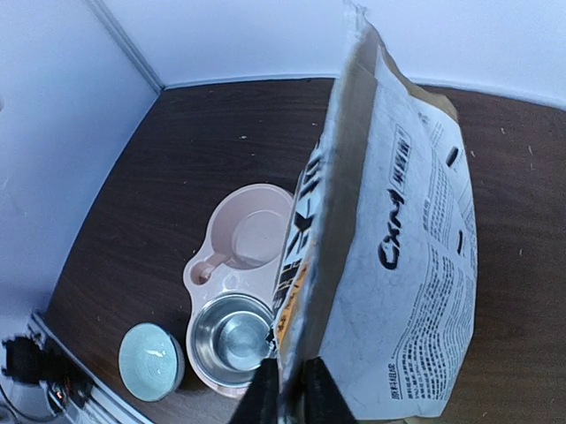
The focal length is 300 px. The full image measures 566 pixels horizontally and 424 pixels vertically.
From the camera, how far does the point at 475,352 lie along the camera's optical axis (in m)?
0.286

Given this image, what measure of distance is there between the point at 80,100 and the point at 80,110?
28 mm

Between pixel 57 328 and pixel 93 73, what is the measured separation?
24.64 inches

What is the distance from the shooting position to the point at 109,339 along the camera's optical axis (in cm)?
43.8

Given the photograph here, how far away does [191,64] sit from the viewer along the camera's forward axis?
0.698 m

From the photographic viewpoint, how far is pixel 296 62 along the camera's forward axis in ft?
1.980

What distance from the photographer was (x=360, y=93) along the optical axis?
140mm

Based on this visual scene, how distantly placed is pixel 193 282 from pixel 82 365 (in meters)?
0.331

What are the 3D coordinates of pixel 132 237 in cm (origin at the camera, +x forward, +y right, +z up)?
(53.2, -30.3, -5.3)

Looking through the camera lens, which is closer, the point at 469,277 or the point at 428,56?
the point at 469,277

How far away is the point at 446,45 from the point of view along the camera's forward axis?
44.1 cm

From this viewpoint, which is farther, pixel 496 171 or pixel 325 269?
pixel 496 171

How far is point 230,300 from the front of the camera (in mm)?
367

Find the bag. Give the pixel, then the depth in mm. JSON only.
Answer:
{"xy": [407, 247], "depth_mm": 143}

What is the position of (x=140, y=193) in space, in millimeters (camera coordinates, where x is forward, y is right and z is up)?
(585, -312, 36)

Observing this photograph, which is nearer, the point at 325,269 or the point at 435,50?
the point at 325,269

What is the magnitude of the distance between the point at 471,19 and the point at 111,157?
86.0 centimetres

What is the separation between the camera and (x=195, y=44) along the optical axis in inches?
24.81
